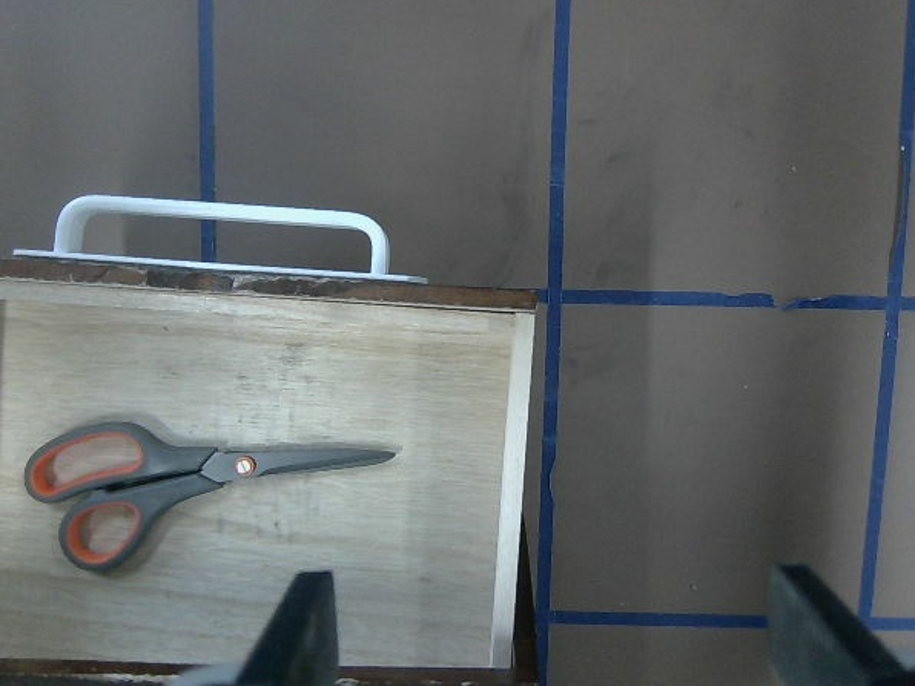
Measured at the fingertips, my distance to the scissors located at (134, 474) is 31.0 centimetres.
Projected onto the approach axis, the distance from the fingertips to the handle located at (103, 455) comes to 22.8 centimetres.
Seen from the wrist camera, the handle located at (103, 455) is offset from the fingertips by 22.8 centimetres to the left.
